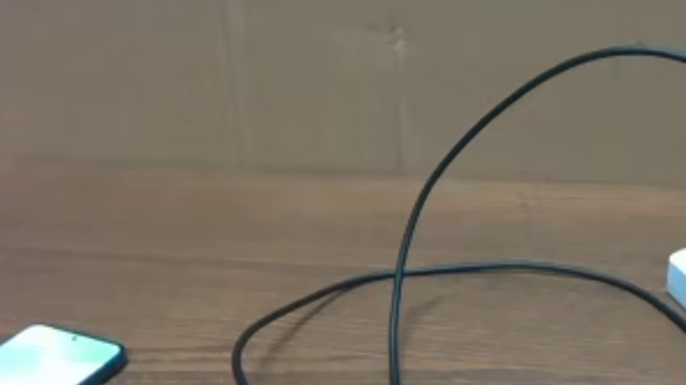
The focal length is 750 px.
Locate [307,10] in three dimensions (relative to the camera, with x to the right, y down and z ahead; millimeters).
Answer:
(-26, -148, 629)

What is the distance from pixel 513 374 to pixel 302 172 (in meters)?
0.336

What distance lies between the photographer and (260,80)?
666mm

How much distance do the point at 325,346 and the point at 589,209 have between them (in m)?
0.244

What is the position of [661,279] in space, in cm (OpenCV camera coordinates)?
(20.6, 5.6, 46.0)

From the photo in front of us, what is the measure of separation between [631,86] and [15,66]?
0.547m

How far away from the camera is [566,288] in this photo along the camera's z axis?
0.463m

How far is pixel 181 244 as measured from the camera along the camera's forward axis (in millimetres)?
575

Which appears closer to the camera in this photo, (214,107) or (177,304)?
(177,304)

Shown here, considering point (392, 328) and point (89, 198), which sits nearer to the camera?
point (392, 328)

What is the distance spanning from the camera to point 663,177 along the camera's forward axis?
0.583m

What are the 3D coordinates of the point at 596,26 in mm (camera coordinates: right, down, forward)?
(195, -128, 558)

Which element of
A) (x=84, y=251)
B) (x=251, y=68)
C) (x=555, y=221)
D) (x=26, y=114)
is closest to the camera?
(x=555, y=221)

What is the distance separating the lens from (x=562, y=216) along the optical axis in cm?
55.5

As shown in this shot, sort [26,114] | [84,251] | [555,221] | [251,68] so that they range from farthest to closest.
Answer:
[26,114], [251,68], [84,251], [555,221]

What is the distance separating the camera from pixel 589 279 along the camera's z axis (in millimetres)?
471

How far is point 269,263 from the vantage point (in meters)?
0.538

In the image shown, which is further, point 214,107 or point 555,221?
point 214,107

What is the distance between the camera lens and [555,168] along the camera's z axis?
2.001 ft

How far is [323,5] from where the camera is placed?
2.047ft

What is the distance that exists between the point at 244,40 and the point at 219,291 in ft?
0.796

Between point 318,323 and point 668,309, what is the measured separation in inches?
8.30

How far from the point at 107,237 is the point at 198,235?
6.8 centimetres
